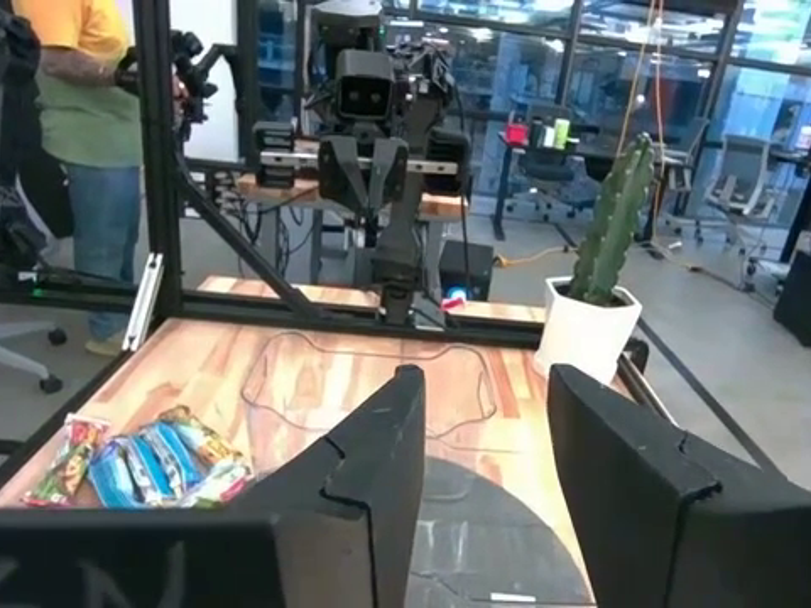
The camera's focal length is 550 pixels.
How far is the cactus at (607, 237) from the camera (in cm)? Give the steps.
Real span ~ 23.8 cm
Opposite edges: (585, 302), (643, 136)
Span in pixels = sqrt((643 - 585)**2 + (302 - 136)**2) = 176 px
Distance from the camera = focal length * real span / span in pixels = 550 * 23.8 / 176 = 74.4 cm
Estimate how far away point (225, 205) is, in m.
1.918
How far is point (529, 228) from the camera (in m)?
4.724
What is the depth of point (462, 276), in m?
2.309
